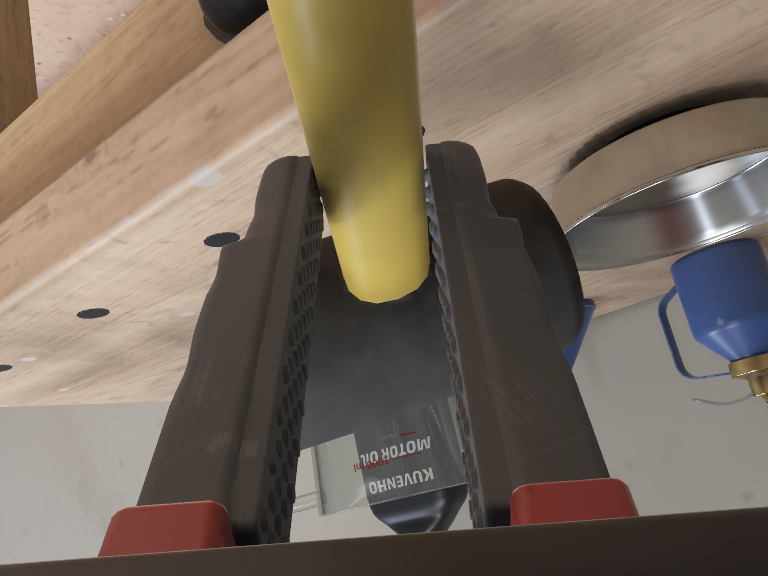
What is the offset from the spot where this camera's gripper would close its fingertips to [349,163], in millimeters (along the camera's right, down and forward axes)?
(-4, 0, -26)

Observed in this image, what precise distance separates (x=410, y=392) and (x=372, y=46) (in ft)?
0.358

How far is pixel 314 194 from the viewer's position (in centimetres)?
15.2

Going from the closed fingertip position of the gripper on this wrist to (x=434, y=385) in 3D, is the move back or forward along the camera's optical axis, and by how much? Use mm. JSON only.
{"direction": "forward", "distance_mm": 37}

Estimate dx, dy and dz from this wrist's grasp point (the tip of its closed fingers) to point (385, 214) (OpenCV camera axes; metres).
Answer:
(0.003, 0.008, -0.008)

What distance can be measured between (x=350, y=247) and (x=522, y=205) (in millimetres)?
59

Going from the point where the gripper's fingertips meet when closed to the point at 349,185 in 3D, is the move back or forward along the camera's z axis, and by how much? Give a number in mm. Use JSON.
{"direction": "back", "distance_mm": 20}

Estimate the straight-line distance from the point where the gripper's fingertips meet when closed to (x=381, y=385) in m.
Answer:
0.059

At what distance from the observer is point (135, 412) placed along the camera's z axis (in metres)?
1.345

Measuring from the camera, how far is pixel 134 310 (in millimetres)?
457

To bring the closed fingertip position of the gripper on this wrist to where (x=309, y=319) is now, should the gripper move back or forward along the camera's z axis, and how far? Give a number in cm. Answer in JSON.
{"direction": "back", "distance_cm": 3.8}

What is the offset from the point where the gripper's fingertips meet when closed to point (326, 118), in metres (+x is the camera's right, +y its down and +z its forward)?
(-0.008, -0.006, -0.037)

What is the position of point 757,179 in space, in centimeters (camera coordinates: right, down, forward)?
(21.2, -6.2, 41.6)

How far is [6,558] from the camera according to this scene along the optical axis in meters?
1.569

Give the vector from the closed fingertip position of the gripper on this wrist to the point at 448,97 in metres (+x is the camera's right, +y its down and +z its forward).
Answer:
(0.028, -0.052, 0.126)

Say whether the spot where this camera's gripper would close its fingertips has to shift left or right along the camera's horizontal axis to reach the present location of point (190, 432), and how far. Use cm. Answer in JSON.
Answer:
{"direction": "left", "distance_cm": 2.1}

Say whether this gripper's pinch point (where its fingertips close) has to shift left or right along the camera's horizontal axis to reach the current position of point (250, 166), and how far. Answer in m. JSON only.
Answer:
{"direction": "left", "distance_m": 0.054}

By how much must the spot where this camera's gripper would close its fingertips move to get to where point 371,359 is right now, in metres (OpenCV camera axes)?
(-0.001, 0.043, 0.027)

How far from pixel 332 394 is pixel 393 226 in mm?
55

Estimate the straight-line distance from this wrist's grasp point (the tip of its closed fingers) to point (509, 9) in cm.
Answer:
11.5
